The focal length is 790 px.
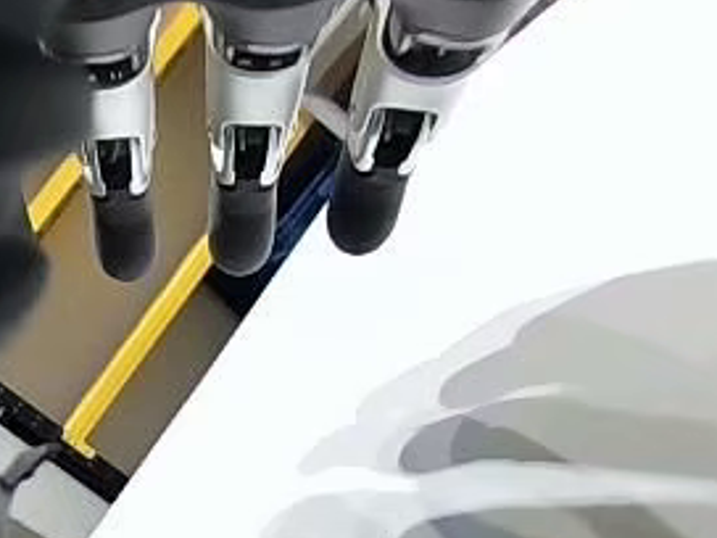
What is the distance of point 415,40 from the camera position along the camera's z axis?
4.60 inches

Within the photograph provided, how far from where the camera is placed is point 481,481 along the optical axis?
0.167 m

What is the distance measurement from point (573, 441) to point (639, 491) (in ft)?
0.063

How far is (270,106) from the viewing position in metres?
0.143

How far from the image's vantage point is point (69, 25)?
0.290ft

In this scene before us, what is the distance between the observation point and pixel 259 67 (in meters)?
0.135

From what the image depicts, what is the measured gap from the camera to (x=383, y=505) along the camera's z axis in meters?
0.185

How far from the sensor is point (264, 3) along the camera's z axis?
0.279 feet

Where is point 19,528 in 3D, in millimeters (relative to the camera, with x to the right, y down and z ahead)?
(-44, 34, 94)

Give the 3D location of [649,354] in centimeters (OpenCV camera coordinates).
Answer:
(5.4, 1.7, 16.5)

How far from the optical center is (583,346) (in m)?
0.177

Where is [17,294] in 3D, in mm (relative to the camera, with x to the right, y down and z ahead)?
(-26, 2, 58)

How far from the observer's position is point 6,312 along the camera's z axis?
0.057 m
